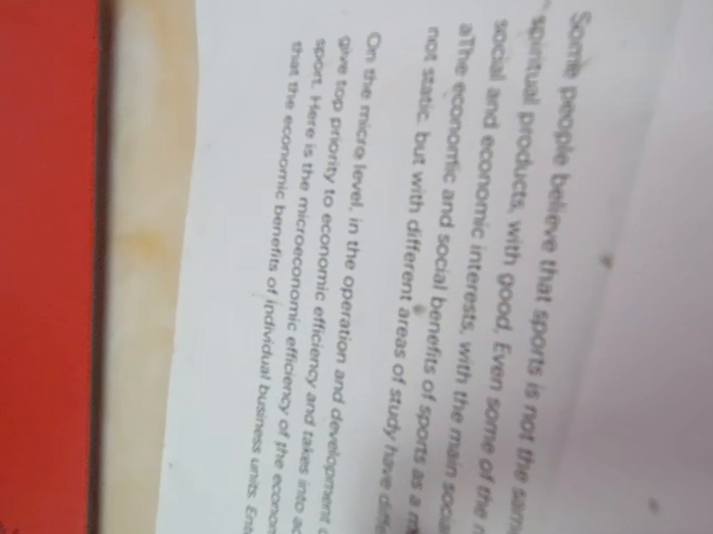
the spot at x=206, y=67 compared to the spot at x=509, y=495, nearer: the spot at x=509, y=495
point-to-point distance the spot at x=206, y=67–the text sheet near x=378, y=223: 5.7 centimetres
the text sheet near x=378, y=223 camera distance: 10.3 centimetres
